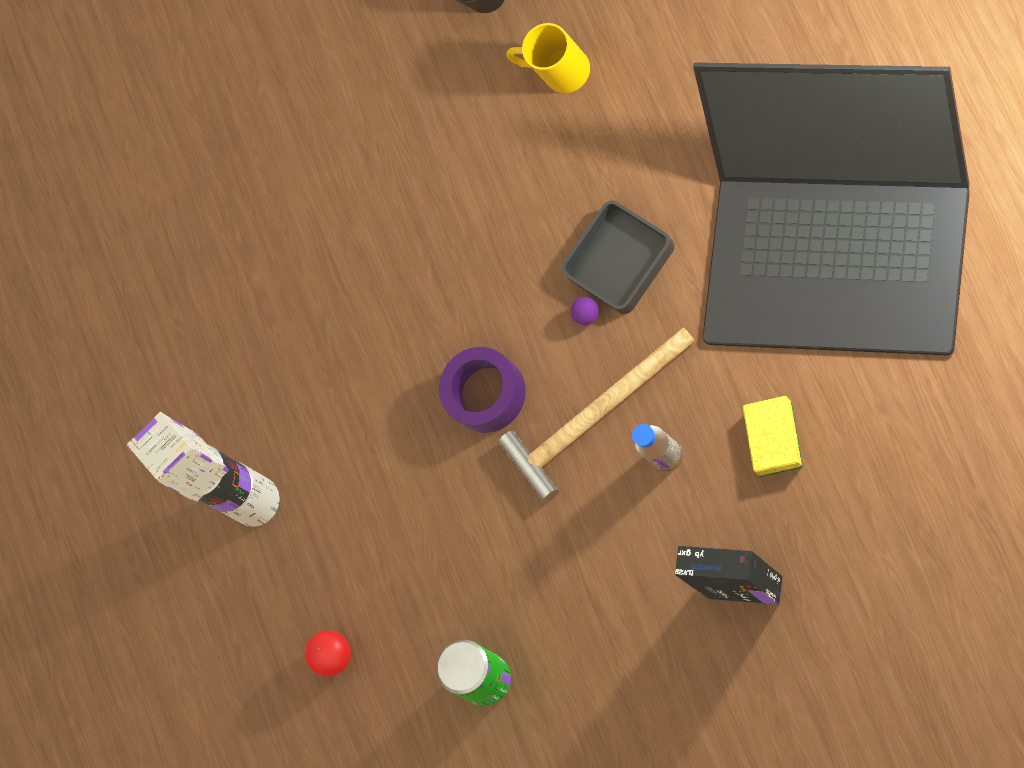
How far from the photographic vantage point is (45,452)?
5146mm

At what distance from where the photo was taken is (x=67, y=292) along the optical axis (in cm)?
520.0

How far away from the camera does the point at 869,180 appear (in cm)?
483.2

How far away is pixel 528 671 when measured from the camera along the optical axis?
4833 millimetres

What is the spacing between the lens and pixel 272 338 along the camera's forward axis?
507.8 cm

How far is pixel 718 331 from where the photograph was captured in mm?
4856

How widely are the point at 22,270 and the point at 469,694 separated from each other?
1013 millimetres

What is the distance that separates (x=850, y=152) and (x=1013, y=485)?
0.509 meters

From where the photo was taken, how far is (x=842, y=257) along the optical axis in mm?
4826

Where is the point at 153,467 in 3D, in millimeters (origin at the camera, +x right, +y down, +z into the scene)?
(-478, 111, 4692)

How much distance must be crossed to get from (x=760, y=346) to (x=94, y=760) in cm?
111.5

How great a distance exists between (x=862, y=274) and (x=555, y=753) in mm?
776

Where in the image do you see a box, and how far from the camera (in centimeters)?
[728, 574], 459.9 centimeters

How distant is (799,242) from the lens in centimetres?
485.0

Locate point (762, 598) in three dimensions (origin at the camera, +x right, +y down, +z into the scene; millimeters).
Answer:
(335, 287, 4715)

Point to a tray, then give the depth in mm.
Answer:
(618, 257), 4939 mm
